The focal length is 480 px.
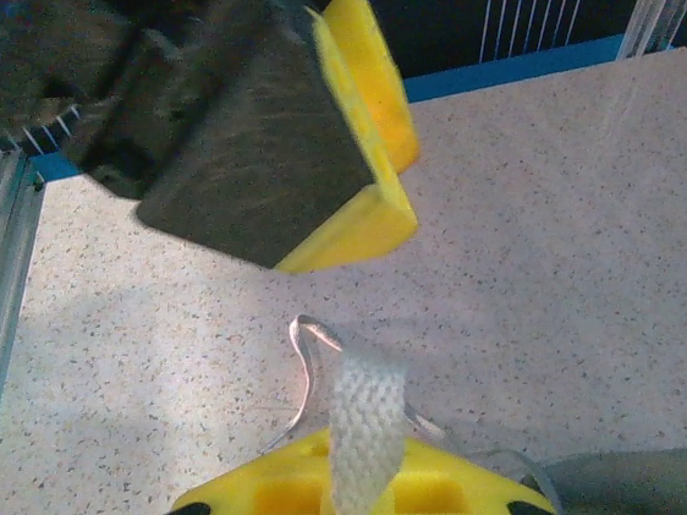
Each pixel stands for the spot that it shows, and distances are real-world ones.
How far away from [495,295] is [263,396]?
0.587ft

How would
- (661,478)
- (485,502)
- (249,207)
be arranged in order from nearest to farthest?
(485,502) → (249,207) → (661,478)

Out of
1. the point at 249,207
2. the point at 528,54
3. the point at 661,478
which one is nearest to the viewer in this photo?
the point at 249,207

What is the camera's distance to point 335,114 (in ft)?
0.307

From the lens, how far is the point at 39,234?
0.425 metres

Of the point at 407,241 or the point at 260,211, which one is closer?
the point at 260,211

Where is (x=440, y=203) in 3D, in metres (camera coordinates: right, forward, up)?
(0.083, 0.411, 0.046)

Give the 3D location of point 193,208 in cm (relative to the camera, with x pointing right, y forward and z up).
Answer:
(-3.4, 10.9, 1.1)

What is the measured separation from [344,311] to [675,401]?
0.718 ft

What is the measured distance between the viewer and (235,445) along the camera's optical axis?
29.1 cm

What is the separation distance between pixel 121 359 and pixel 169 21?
0.966 ft

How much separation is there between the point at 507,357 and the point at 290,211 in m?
0.251

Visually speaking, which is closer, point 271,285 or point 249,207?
point 249,207

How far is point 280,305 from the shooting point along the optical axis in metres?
0.356

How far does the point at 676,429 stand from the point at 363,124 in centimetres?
28.7

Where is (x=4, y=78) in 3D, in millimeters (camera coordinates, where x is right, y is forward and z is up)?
(-67, 95, 35)

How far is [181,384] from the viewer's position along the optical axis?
0.320 meters

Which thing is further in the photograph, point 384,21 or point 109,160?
point 384,21

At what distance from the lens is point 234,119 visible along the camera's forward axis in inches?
3.76

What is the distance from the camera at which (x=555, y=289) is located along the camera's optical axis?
0.346 m

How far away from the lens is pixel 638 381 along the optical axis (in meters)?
0.296

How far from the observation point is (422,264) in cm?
37.0

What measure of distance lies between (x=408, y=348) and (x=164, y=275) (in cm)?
20.2
